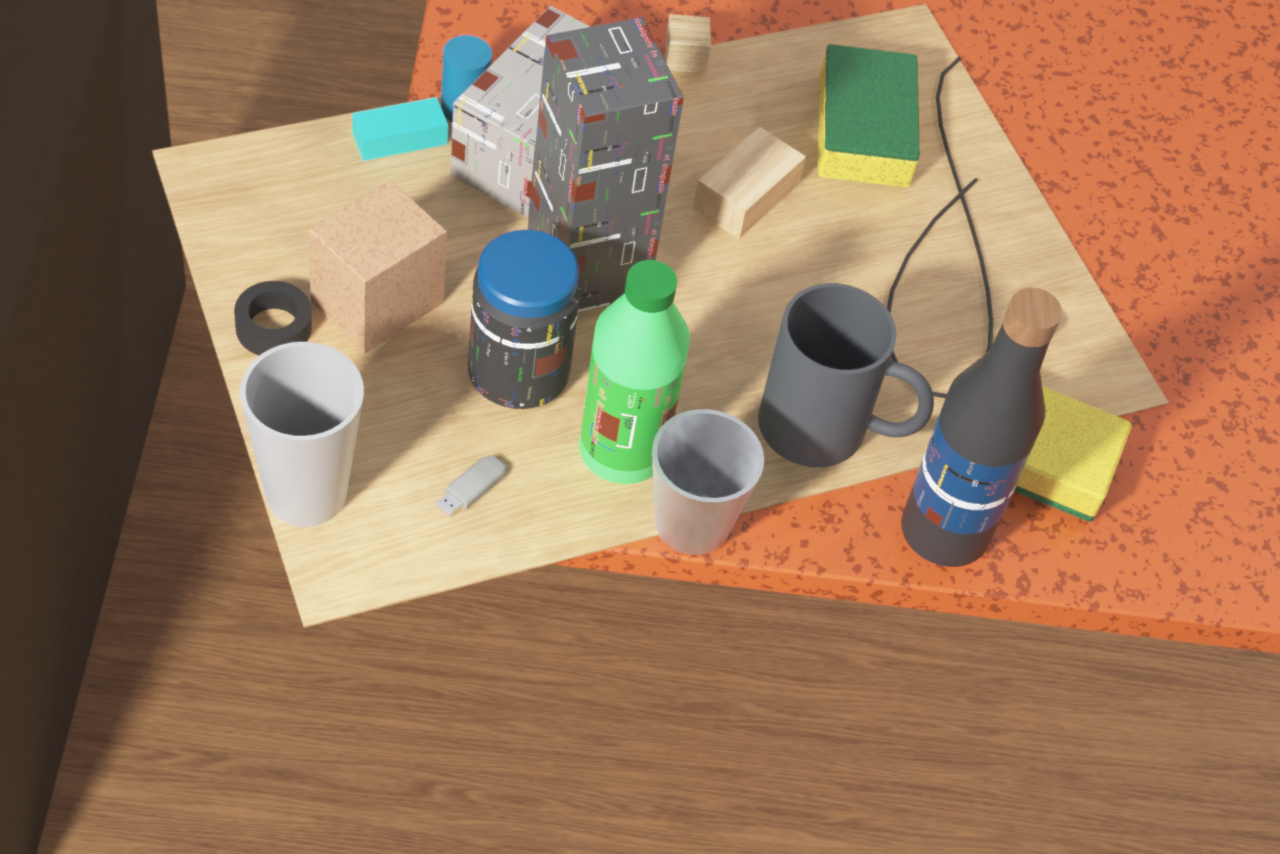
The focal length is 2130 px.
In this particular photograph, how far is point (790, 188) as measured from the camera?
5.072ft

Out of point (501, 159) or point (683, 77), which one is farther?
point (683, 77)

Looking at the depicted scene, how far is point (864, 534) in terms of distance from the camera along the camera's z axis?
1387 mm

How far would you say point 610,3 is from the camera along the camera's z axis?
1.649 metres

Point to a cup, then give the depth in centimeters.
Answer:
[706,470], 136.9 centimeters

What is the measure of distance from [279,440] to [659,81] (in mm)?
325

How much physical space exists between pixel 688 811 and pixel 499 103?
0.846m

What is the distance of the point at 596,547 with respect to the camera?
4.452 ft

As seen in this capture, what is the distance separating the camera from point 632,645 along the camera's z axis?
7.069ft

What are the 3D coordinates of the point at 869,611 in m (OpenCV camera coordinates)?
(0.237, 0.191, 2.208)

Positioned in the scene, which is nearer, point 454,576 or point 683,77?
point 454,576

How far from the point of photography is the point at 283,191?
150.1 cm

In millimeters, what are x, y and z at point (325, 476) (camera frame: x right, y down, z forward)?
(-191, 30, 1293)

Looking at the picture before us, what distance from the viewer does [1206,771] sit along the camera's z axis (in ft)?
7.022

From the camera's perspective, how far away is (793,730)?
2118mm

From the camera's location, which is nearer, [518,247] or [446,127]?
[518,247]

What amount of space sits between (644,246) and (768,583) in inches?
9.54

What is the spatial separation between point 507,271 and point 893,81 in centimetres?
39.8
